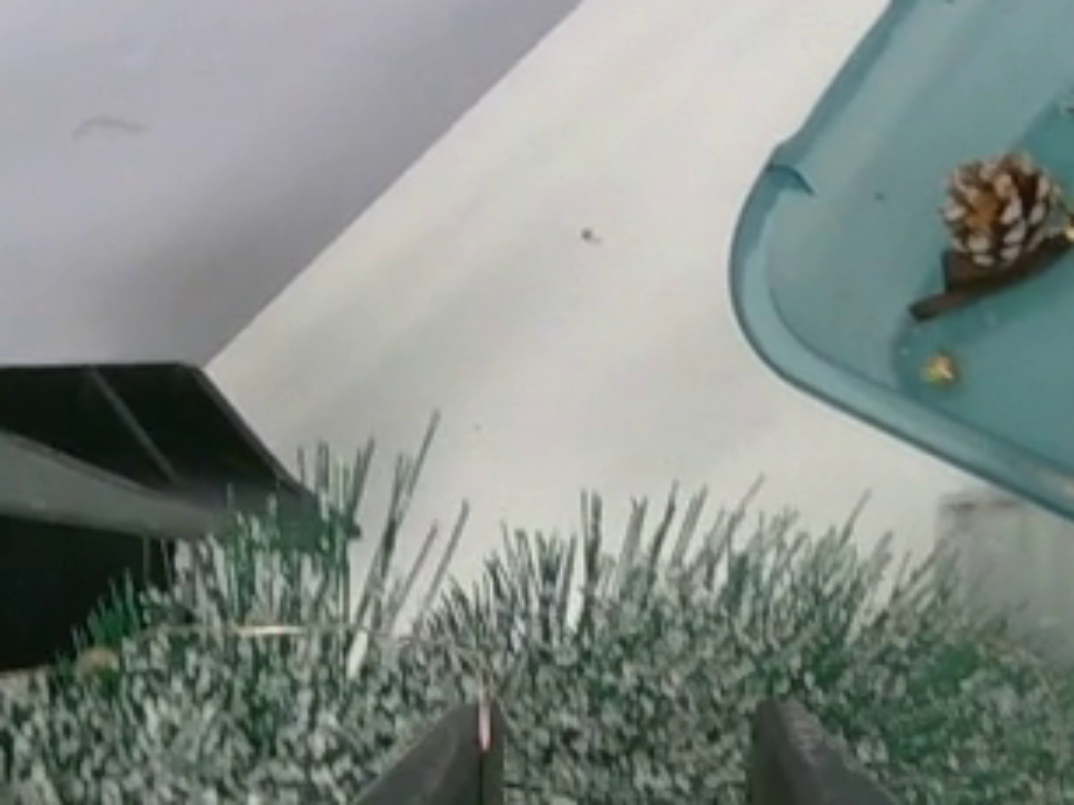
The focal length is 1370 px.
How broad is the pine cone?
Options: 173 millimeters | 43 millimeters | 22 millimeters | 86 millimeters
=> 43 millimeters
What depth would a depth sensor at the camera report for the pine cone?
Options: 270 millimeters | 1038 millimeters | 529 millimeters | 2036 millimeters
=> 529 millimeters
